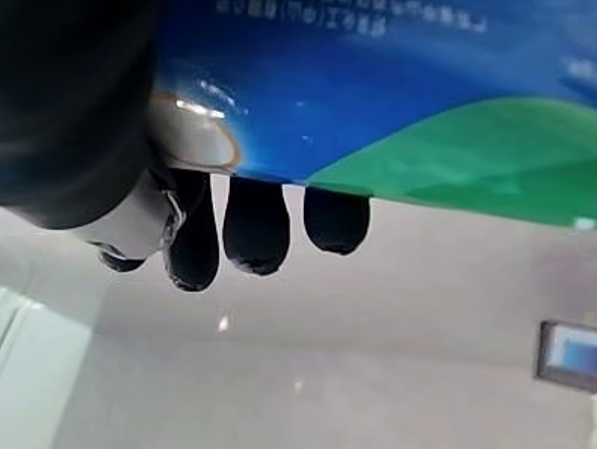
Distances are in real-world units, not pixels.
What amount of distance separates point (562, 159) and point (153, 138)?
0.072 m

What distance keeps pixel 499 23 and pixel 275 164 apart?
0.142ft

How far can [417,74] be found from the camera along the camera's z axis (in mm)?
85

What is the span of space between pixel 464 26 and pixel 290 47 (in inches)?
1.08

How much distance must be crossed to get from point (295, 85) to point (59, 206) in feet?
0.154

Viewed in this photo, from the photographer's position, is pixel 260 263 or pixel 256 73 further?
pixel 260 263

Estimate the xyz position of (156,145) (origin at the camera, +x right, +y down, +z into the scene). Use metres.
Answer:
(-0.029, -0.016, 0.094)

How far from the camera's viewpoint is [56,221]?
8.2cm

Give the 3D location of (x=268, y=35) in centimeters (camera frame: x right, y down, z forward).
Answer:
(-0.5, -3.3, 8.3)

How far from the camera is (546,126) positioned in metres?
0.086

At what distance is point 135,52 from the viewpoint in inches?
2.85

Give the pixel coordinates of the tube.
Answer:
(437, 105)

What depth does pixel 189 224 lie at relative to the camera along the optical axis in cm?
12.5

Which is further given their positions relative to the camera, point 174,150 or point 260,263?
point 260,263

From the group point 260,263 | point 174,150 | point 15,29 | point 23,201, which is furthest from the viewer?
point 260,263

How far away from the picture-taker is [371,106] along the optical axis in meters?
0.088

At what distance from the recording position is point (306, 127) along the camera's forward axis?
3.59 inches

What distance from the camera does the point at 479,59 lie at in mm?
84
